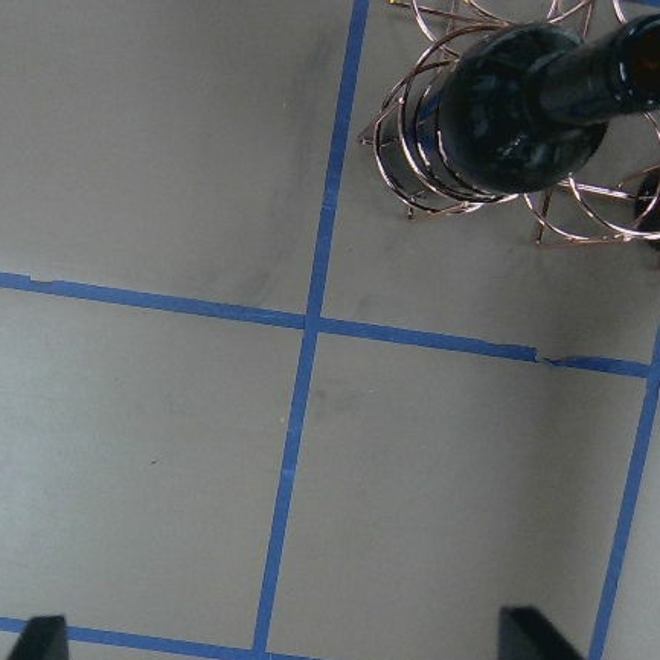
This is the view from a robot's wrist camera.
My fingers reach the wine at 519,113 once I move 0.107 metres right, 0.149 metres up and 0.139 metres forward.
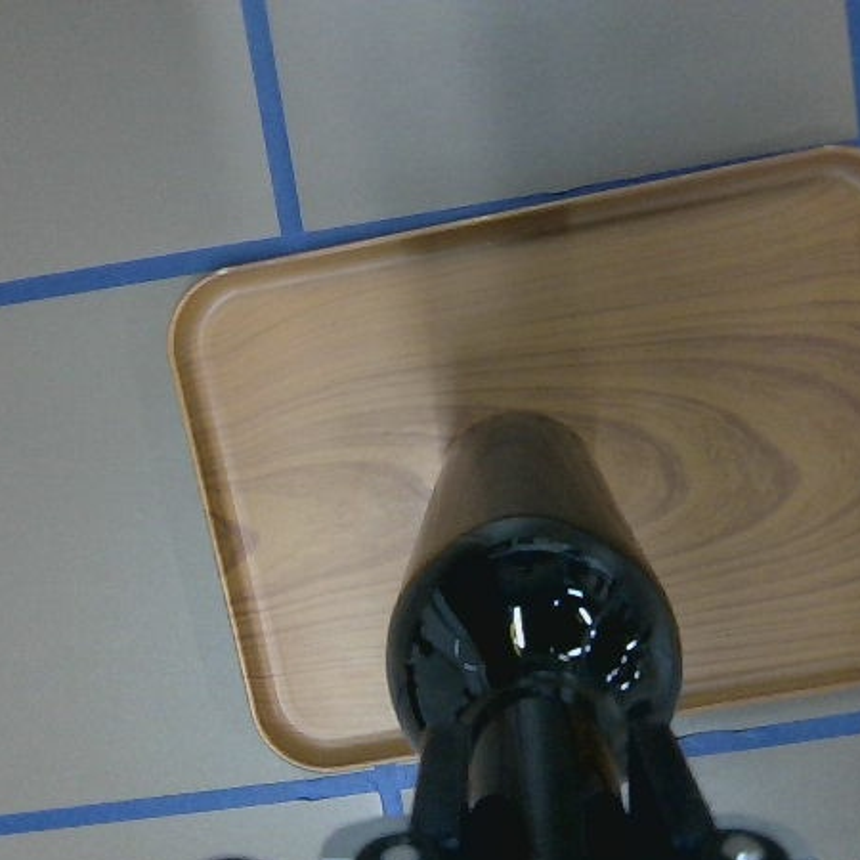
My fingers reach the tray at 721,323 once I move 0.089 metres right, 0.092 metres up and 0.219 metres forward.
